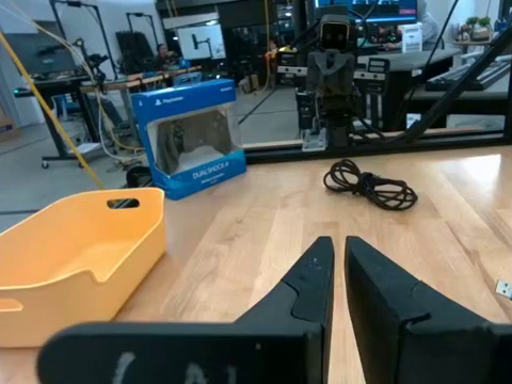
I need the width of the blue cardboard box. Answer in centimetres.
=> About 17.9 centimeters
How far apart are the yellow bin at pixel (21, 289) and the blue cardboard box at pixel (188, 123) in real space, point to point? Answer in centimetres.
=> About 40.3 centimeters
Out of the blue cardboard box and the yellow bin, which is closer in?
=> The yellow bin
